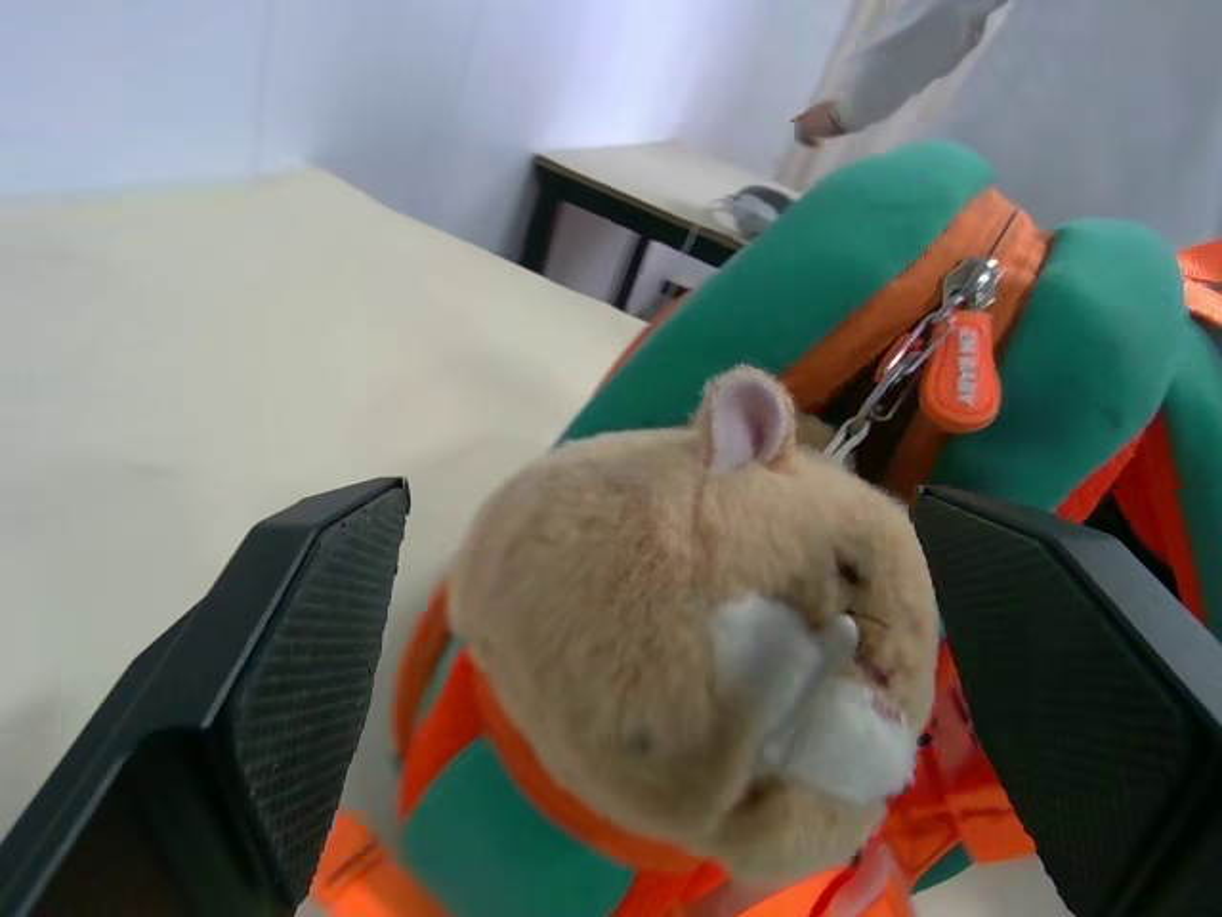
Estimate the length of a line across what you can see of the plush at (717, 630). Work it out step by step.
Actual span ≈ 6.6 cm
Edges: (563, 786), (865, 483)
Span in the image = √((865 - 563)² + (786 - 483)²) = 428 px
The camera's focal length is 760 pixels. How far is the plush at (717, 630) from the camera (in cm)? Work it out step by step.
Depth = focal length × actual span / span in the image = 760 × 6.6 / 428 = 11.7 cm
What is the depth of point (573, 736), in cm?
10.8
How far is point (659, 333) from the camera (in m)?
0.168
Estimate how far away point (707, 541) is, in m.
0.111
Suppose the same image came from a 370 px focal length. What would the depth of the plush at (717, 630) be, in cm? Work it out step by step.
Depth = focal length × actual span / span in the image = 370 × 6.6 / 428 = 5.7 cm
